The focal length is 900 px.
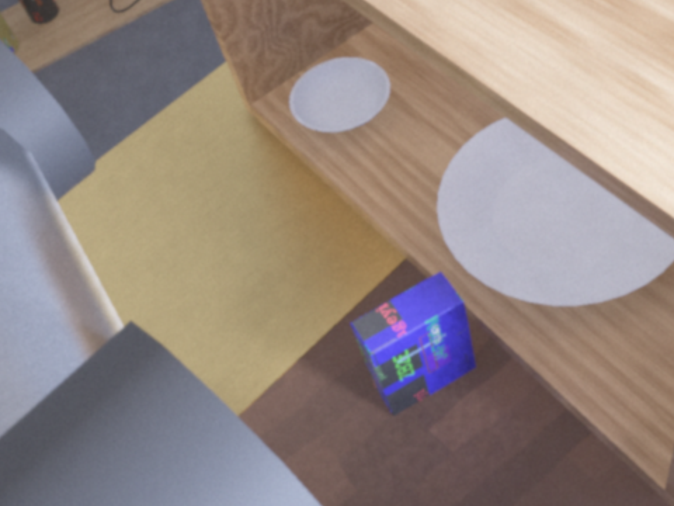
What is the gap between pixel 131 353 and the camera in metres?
0.24

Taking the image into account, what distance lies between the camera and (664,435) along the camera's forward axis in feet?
1.86

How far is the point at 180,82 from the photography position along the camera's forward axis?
2.09m

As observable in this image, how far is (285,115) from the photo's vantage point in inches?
31.46

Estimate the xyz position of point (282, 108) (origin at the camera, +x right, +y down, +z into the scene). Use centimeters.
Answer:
(-4.9, -13.0, 80.5)

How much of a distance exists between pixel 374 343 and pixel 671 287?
0.22 m

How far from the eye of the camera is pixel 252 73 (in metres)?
0.80

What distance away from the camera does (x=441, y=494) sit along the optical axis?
1.939ft

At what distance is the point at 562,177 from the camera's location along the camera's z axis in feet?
2.27

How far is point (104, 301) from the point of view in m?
0.35

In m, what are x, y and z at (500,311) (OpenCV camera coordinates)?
(0.117, 0.042, 0.641)
